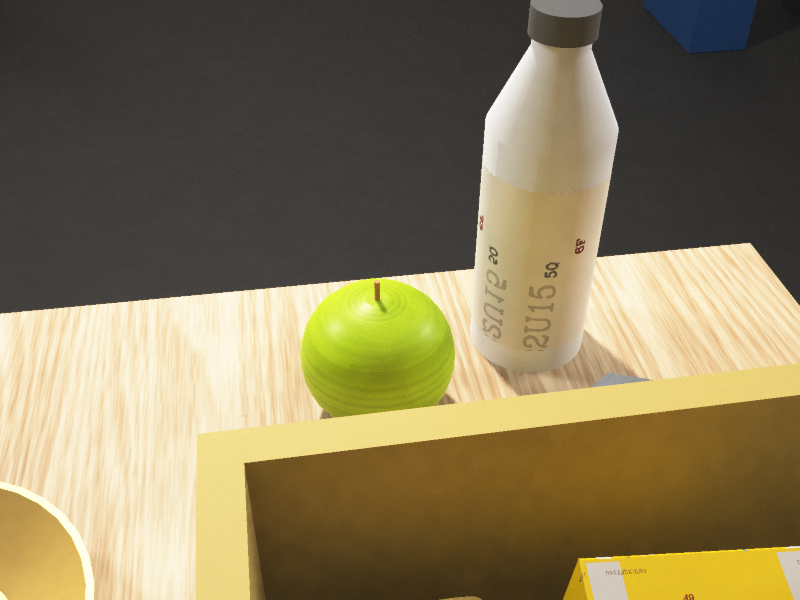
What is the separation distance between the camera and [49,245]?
63.20 inches

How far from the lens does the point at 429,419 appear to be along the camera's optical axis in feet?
0.93

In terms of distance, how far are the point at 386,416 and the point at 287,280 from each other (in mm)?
1264

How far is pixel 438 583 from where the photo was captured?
325 millimetres

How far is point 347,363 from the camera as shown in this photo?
0.40 m

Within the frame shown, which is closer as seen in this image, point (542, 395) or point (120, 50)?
point (542, 395)

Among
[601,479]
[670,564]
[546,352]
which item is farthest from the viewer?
[546,352]

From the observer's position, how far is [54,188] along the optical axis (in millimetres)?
1751

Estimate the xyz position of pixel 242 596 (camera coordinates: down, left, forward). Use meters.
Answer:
(0.076, 0.041, 0.234)

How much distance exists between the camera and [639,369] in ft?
1.55

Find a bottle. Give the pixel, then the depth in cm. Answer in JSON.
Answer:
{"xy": [543, 194], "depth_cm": 40.3}

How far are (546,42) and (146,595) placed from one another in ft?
0.92

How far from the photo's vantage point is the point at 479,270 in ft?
1.50

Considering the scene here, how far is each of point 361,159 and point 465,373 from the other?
1413 millimetres

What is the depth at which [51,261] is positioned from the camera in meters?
1.57

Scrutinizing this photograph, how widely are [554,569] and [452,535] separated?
4.9cm

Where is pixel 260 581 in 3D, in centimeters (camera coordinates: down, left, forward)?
(9.1, 4.5, 29.2)

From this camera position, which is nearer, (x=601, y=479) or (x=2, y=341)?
(x=601, y=479)
